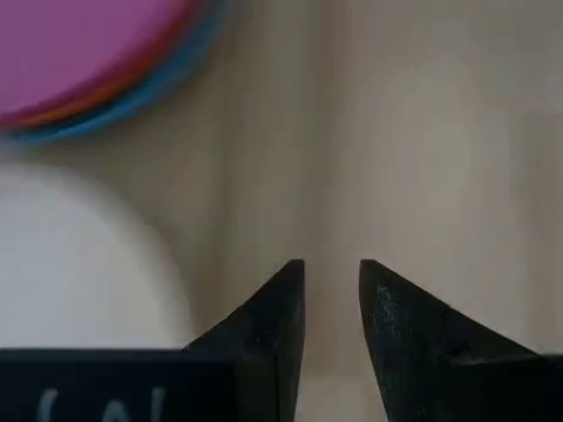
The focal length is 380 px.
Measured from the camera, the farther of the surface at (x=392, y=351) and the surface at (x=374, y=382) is the surface at (x=374, y=382).
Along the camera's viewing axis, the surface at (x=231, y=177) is 238 millimetres out.
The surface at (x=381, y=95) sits 235 millimetres from the camera.
